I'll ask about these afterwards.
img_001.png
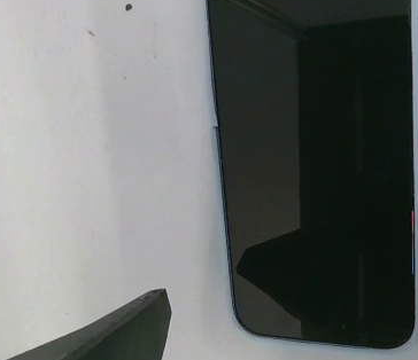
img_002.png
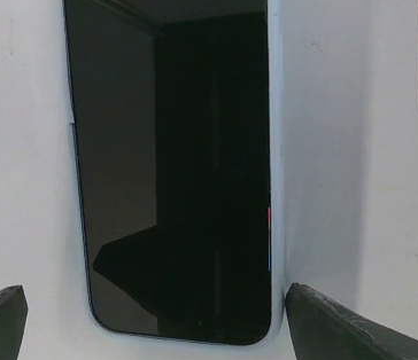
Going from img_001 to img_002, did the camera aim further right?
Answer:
Yes.
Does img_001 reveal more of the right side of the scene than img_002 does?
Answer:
No.
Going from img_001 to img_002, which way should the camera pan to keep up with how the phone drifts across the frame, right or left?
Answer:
Left.
